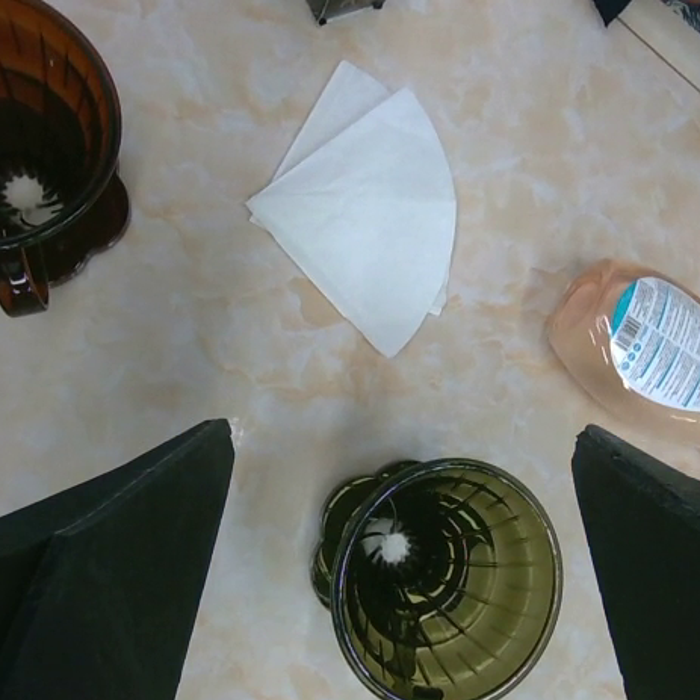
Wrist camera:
Compared to 3 inches, is the filter wider?
a. No
b. Yes
=> b
What distance is the brown dripper from the camera at?
a. 10 inches
b. 18 inches
c. 6 inches
=> a
What depth would a depth sensor at the camera report for the filter?
a. 13 inches
b. 9 inches
=> a
